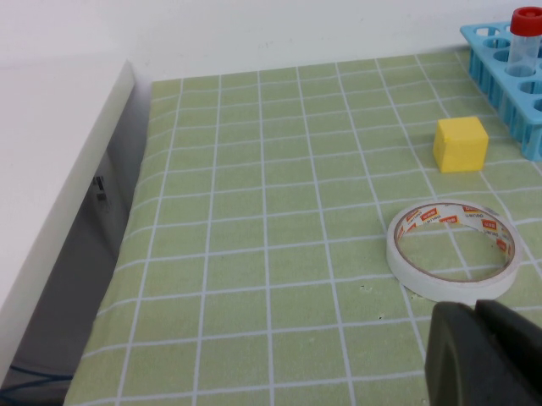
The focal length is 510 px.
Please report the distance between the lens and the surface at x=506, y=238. About 39.9 centimeters
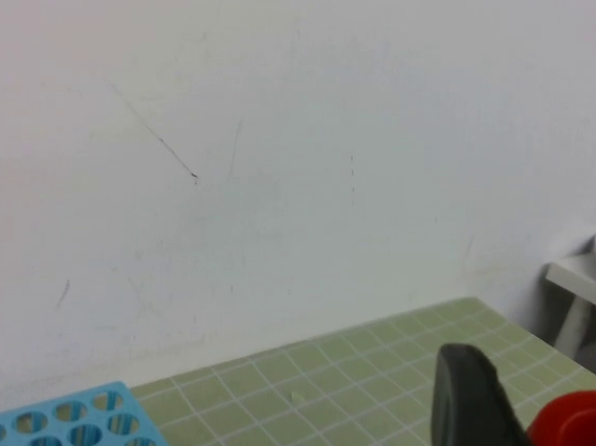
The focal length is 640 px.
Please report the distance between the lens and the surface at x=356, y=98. About 63.8 centimeters
